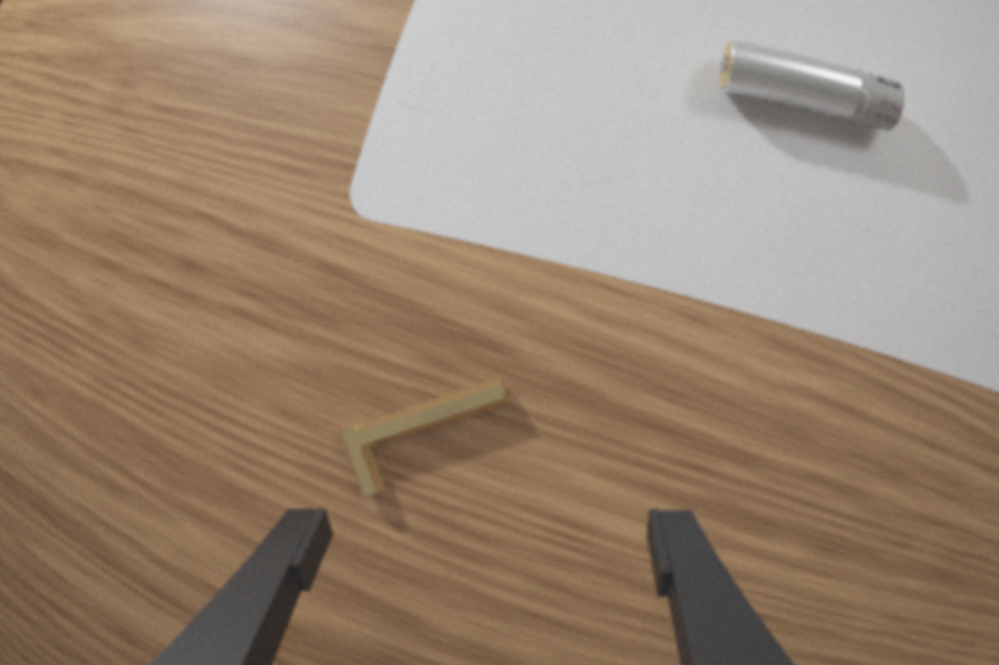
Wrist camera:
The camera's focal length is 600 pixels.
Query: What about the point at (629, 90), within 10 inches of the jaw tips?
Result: yes
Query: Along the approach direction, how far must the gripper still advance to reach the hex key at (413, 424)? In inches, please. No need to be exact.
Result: 3
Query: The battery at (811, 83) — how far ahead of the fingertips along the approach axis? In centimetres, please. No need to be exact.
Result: 12
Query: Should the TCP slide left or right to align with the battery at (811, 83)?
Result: right
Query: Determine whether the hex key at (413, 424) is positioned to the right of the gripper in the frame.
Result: no
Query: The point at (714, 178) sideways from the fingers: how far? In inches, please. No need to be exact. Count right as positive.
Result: +3
